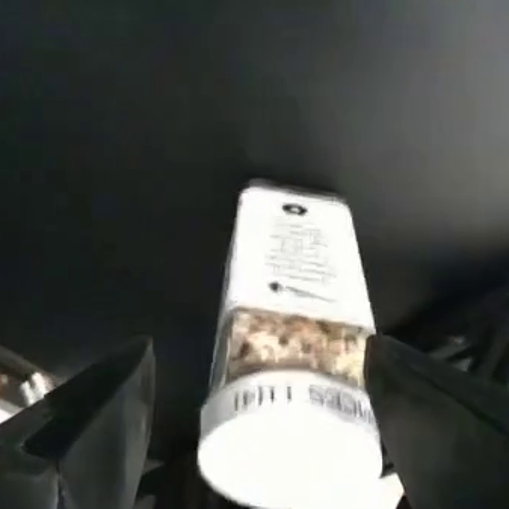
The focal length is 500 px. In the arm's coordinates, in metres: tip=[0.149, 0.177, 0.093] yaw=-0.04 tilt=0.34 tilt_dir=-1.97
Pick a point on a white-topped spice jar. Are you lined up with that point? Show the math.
White-topped spice jar: pixel (284, 351)
Where the gripper would land: (280, 159)
Gap right in the picture ≈ 0.005 m
Gap up in the picture ≈ -0.015 m
Picture right, in the arm's axes = (cos(yaw), sin(yaw)) = (cos(-0.04), sin(-0.04)) = (0.999, -0.040)
Picture up, in the arm's axes = (-sin(yaw), cos(yaw)) = (0.040, 0.999)
Move = gap right * picture right + gap up * picture up = 0.005 * (0.999, -0.040) + (-0.015) * (0.040, 0.999) = (0.004, -0.015) m
Target = tip + move = (0.149, 0.177) + (0.004, -0.015) = (0.153, 0.162) m
Length of the move = sqrt(0.004^2 + (-0.015)^2) = 0.016 m
Lined up (within 0.02 m)? 0.016 < 0.02, so yes
